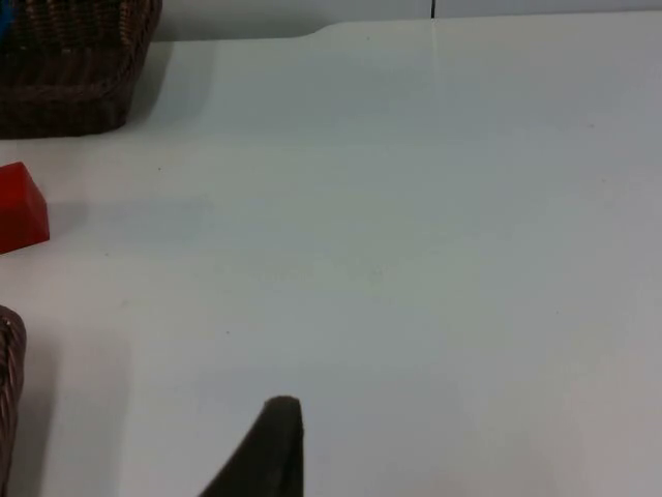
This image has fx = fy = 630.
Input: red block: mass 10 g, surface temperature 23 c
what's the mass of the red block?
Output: 10 g
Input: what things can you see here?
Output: a red block, two dark brown woven baskets partly in view, something blue in one corner, and a black gripper tip
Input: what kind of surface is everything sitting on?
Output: it's a plain white tabletop with a few small specks on it.
Input: From the camera, how far is pixel (x=149, y=332)?
Output: Estimated at 470 mm.
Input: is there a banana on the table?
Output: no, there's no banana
Input: Pixel (x=69, y=275) is how far from the camera?
Output: I'd estimate 509 mm.
Input: how far away is pixel (x=191, y=323) from the camera in this shot
Output: Roughly 473 mm.
Input: I need to know if the red cube seen at (x=22, y=206) is closer than 900 mm to the camera. Write 1 for yes and 0 for no.
Output: 1
